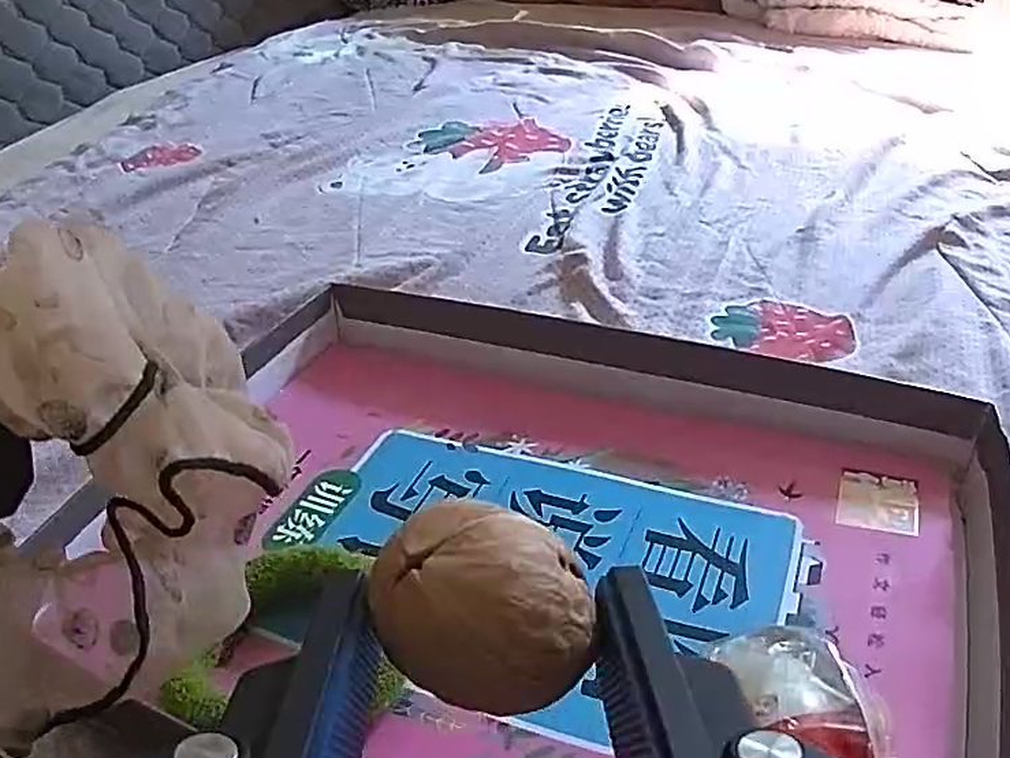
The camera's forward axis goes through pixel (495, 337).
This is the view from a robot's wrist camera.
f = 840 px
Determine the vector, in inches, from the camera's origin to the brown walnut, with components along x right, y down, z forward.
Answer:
0.0, 1.1, 4.0
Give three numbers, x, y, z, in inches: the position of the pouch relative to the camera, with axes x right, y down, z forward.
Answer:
-2.8, -0.1, 5.0
